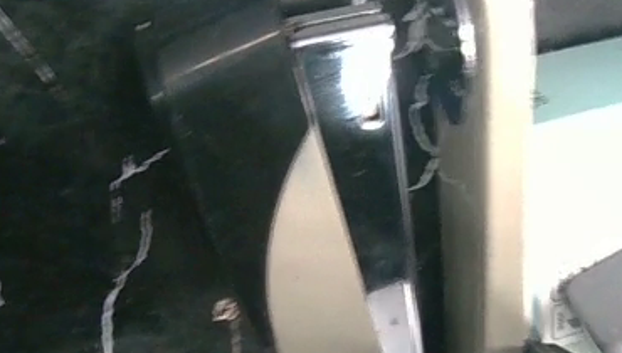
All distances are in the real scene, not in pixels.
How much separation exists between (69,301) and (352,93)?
0.257 ft

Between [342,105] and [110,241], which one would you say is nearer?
[342,105]

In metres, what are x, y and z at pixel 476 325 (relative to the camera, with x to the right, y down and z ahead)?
(0.032, 0.029, 0.139)

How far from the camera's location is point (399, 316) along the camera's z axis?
14.5cm

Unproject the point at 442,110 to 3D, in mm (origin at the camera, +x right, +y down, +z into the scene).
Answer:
(24, -12, 136)

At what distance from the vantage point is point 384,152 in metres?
0.131

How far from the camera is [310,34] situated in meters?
0.122

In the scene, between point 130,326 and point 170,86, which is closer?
point 170,86

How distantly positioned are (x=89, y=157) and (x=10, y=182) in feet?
0.052

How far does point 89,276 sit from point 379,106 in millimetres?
73

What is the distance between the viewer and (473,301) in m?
0.140

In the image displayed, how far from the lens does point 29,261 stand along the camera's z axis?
0.151 m

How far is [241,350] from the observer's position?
0.558ft

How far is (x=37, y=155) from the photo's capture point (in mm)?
142

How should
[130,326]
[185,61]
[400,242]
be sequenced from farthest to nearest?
[130,326] → [400,242] → [185,61]

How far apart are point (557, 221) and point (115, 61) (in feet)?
0.291

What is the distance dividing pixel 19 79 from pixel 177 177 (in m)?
0.034

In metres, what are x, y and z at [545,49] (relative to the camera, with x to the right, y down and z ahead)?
(0.049, -0.026, 0.155)

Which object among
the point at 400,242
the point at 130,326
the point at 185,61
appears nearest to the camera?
the point at 185,61

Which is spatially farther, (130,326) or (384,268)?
(130,326)

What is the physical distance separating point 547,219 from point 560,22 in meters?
0.043

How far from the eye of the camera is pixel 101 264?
0.505 feet

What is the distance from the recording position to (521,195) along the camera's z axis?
121 millimetres
